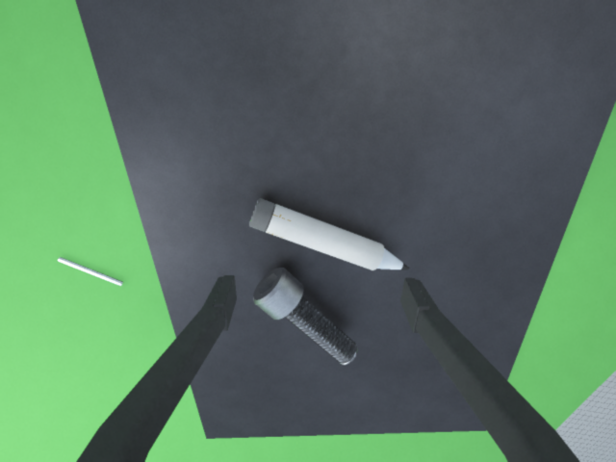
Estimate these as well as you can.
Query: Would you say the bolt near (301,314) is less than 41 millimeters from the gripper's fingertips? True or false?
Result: False.
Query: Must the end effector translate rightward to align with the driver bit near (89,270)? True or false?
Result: False.
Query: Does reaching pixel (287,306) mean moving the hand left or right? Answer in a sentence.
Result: Aligning the TCP with pixel (287,306) requires a shift to the left.
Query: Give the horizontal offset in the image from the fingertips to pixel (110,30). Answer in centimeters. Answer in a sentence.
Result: The lateral offset of pixel (110,30) from the gripper fingertips is 10.6 centimeters to the left.
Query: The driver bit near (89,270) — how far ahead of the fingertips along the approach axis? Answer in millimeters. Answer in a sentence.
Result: The driver bit near (89,270) lies ahead of the gripper tips, along the gripper axis, by 50 millimeters.
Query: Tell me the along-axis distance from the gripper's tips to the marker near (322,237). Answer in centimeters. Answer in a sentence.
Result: The forward offset of the marker near (322,237) from the gripper's fingertips along the gripper's axis is 3.3 centimeters.
